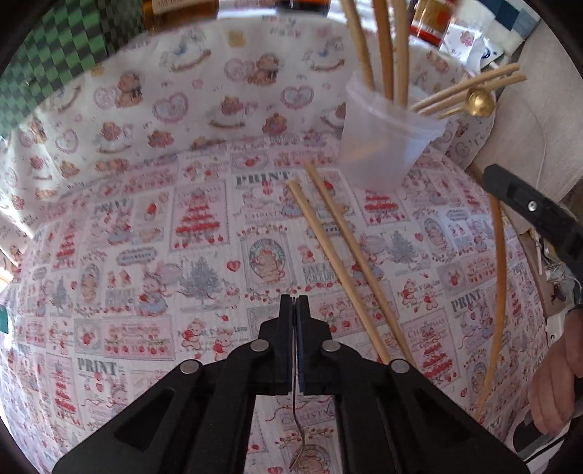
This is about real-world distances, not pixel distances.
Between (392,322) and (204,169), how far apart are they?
0.756 feet

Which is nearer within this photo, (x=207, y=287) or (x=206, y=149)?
(x=207, y=287)

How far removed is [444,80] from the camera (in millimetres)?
191

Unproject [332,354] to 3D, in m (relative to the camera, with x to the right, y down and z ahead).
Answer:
(0.015, 0.040, 0.073)

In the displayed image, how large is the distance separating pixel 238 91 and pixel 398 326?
25.8cm

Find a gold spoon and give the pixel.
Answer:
(479,100)

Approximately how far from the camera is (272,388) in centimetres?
6.5

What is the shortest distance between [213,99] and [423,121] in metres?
0.191

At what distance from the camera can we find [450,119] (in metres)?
0.245

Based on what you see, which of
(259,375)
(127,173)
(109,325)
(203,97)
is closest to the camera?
(259,375)

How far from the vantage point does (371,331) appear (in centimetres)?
15.2

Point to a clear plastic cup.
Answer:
(383, 139)

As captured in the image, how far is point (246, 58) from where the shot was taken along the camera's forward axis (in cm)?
15.0

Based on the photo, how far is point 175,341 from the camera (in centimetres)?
13.9

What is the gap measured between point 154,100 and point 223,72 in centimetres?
7.1

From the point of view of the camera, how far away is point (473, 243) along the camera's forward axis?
205 millimetres

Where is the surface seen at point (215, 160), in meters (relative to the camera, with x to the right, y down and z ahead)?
(-0.081, -0.090, 0.223)

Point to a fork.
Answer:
[302,439]

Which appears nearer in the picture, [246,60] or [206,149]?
[246,60]

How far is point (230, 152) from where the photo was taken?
230mm
